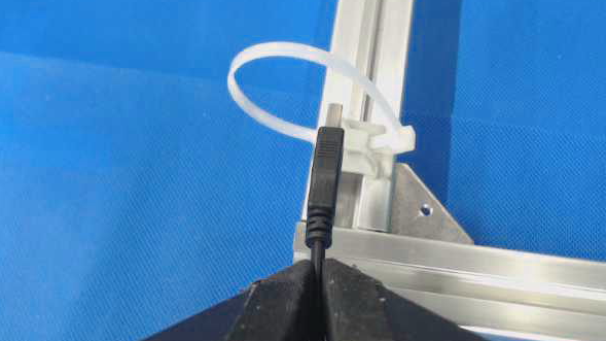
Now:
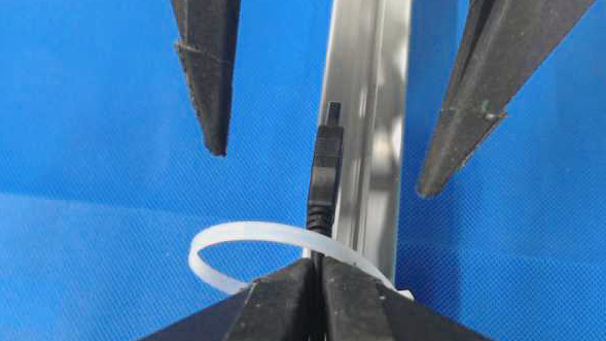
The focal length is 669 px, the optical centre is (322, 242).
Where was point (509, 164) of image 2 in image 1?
[506, 50]
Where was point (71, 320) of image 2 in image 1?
[121, 164]
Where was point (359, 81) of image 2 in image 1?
out of view
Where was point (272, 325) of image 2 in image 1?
on the gripper
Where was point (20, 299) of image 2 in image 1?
[77, 146]
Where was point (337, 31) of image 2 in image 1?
out of view
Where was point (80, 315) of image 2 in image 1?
[129, 160]
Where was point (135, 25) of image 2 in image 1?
out of view
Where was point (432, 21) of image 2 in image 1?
out of view
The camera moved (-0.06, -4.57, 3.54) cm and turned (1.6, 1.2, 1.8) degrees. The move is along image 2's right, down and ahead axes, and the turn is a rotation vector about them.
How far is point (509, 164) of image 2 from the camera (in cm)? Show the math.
In image 1: (506, 50)
Lens distortion: small
With the camera's turn undone = (506, 50) rotated by (-1.6, -1.2, -1.8) degrees = (484, 66)
Shift in y = 66 − 164 = -98 px
Pixels from centre = 66 − 242 = -176 px
Depth = (focal length × move down − pixels from centre × move ahead) / shift = (669 × (-4.57) − (-176) × 3.54) / (-98) = (-3057.33 − (-623.04)) / (-98) = -2434.29 / (-98) = 24.8 cm
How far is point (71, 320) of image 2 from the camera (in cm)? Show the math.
In image 1: (121, 164)
Lens distortion: small
With the camera's turn undone = (121, 164) rotated by (-1.6, -1.2, -1.8) degrees = (104, 189)
Shift in y = 189 − 320 = -131 px
Pixels from centre = 189 − 242 = -53 px
Depth = (focal length × move down − pixels from centre × move ahead) / shift = (669 × (-4.57) − (-53) × 3.54) / (-131) = (-3057.33 − (-187.62)) / (-131) = -2869.71 / (-131) = 21.9 cm
